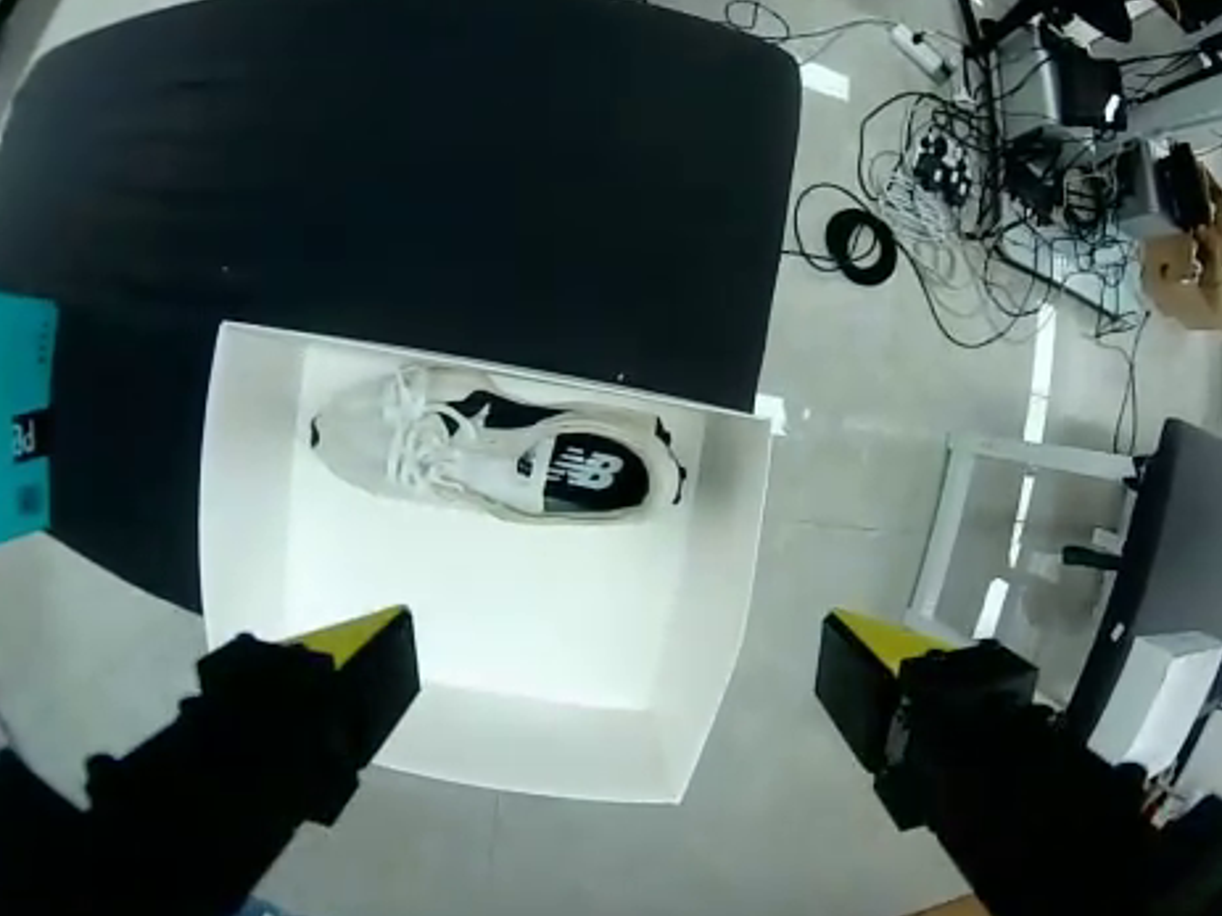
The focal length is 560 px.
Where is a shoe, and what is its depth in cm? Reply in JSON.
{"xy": [431, 434], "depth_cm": 38.3}
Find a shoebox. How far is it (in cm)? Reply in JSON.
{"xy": [579, 645], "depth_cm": 48.1}
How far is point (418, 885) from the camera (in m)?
1.307
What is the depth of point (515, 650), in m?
0.476
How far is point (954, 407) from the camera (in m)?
1.321
